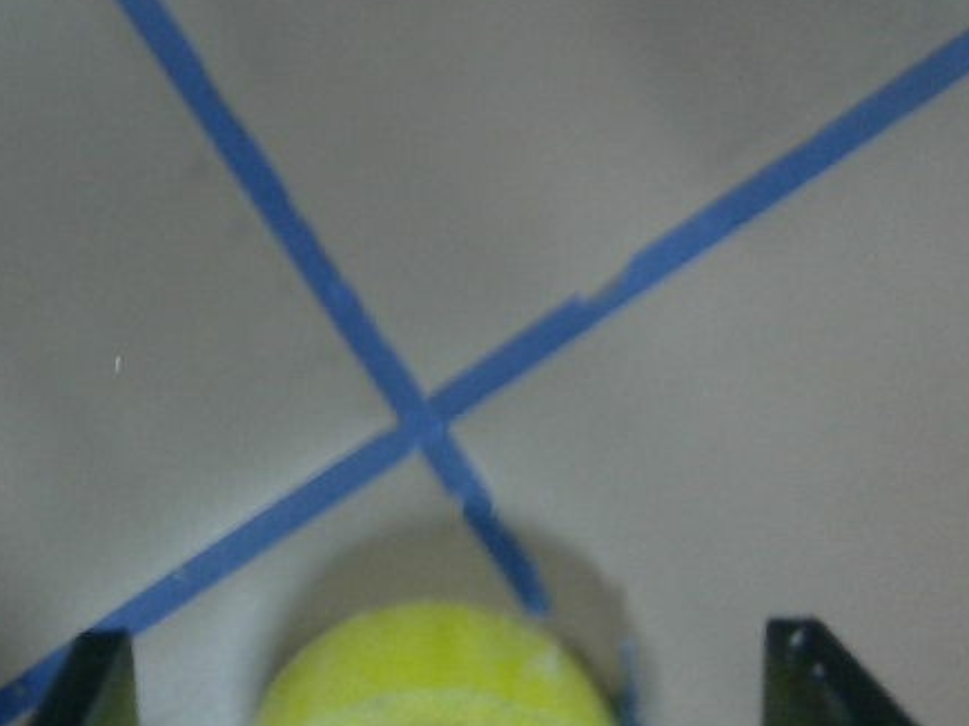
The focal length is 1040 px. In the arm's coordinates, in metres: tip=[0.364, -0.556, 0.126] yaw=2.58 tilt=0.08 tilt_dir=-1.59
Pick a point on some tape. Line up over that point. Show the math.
Tape: at (439, 698)
Spot straight below the gripper: (431, 464)
Offset right in the image ~ 0.001 m
Offset up in the image ~ -0.048 m
Image right, in the arm's axes = (cos(yaw), sin(yaw)) = (cos(2.58), sin(2.58)) = (-0.846, 0.533)
Image up, in the arm's axes = (-sin(yaw), cos(yaw)) = (-0.533, -0.846)
Move = offset right * image right + offset up * image up = 0.001 * (-0.846, 0.533) + (-0.048) * (-0.533, -0.846) = (0.025, 0.041) m
Goal = tip + move = (0.364, -0.556) + (0.025, 0.041) = (0.389, -0.515) m
Distance to move = sqrt(0.025**2 + 0.041**2) = 0.048 m
Already lined up (within 0.02 m)? 0.048 >= 0.02, so no
